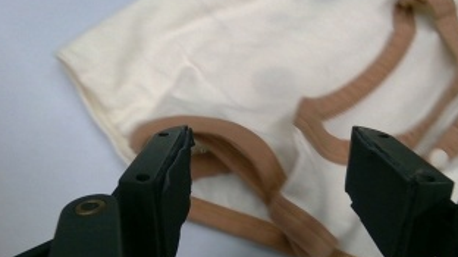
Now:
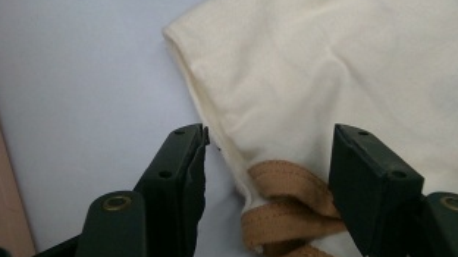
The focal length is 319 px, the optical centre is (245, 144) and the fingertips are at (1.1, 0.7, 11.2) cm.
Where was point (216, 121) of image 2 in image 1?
[105, 117]
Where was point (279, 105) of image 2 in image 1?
[152, 100]
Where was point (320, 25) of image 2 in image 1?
[178, 42]
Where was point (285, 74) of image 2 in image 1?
[154, 78]
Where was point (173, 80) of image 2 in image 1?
[67, 90]
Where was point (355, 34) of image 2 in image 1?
[203, 46]
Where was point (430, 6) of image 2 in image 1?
[252, 24]
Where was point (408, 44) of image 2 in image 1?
[238, 50]
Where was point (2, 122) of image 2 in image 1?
out of view
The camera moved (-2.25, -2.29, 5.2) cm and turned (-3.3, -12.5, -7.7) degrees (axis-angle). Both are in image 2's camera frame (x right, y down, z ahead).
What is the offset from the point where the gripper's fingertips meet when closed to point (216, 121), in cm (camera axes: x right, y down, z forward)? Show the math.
Same point in image 1: (105, 117)
Lens distortion: small
With the camera's turn undone = (105, 117) rotated by (3.3, 12.5, 7.7) degrees = (187, 88)
Shift in y = 88 - 121 = -33 px
Pixels from centre = 88 - 144 = -56 px
Depth = (focal length · move down - pixels from centre · move ahead) / shift = (319 · (-2.29) - (-56) · 5.2) / (-33) = (-730.51 - (-291.2)) / (-33) = -439.31 / (-33) = 13.3 cm
Right of the camera = (x - centre x) · depth / focal length = (216 - 245) · 13.3 / 319 = -1.2 cm
Down from the camera = (y - centre y) · depth / focal length = (121 - 144) · 13.3 / 319 = -1.0 cm
From the fingertips = (right, down, depth) - fingertips = (-1.2, -1.0, 13.3) - (1.1, 0.7, 11.2) = (-2.3, -1.7, 2.1) cm
If I closed now, would that point be between the fingertips? no
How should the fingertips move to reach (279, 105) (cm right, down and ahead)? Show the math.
Same point in image 1: (152, 100)
Lens distortion: small
With the camera's turn undone = (152, 100) rotated by (3.3, 12.5, 7.7) degrees = (231, 76)
Shift in x = 231 - 279 = -48 px
Pixels from centre = 231 - 245 = -14 px
Depth = (focal length · move right - pixels from centre · move ahead) / shift = (319 · (-2.25) - (-14) · 5.2) / (-48) = (-717.75 - (-72.8)) / (-48) = -644.95 / (-48) = 13.4 cm
Right of the camera = (x - centre x) · depth / focal length = (279 - 245) · 13.4 / 319 = 1.4 cm
Down from the camera = (y - centre y) · depth / focal length = (105 - 144) · 13.4 / 319 = -1.6 cm
From the fingertips = (right, down, depth) - fingertips = (1.4, -1.6, 13.4) - (1.1, 0.7, 11.2) = (0.3, -2.3, 2.2) cm
If I closed now, would that point be between the fingertips? no
